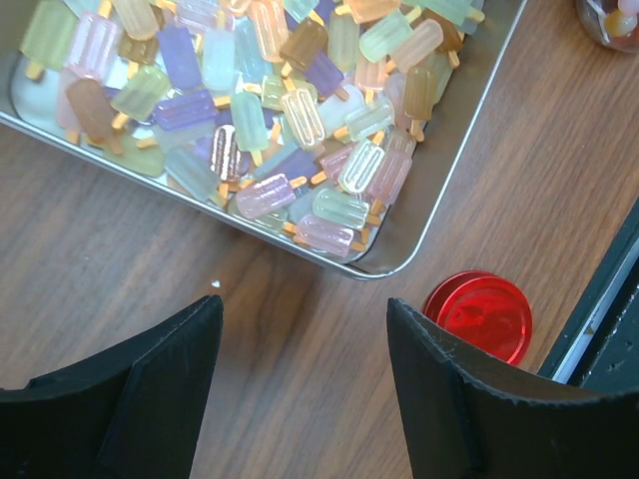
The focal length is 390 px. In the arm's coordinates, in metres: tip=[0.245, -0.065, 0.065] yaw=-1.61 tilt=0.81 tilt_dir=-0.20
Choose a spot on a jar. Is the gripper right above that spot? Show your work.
Jar: pixel (611, 20)
Where the gripper would land: (291, 284)
Gap right in the picture ≈ 0.177 m
Gap up in the picture ≈ 0.146 m
Picture right, in the arm's axes = (cos(yaw), sin(yaw)) = (cos(-1.61), sin(-1.61)) = (-0.039, -0.999)
Picture up, in the arm's axes = (-sin(yaw), cos(yaw)) = (0.999, -0.039)
Move = gap right × picture right + gap up × picture up = 0.177 × (-0.039, -0.999) + 0.146 × (0.999, -0.039) = (0.139, -0.183) m
Goal = tip + move = (0.245, -0.065) + (0.139, -0.183) = (0.384, -0.248) m
Length of the move = √(0.139² + (-0.183)²) = 0.230 m
Lined up (within 0.02 m)? 0.230 ≥ 0.02, so no
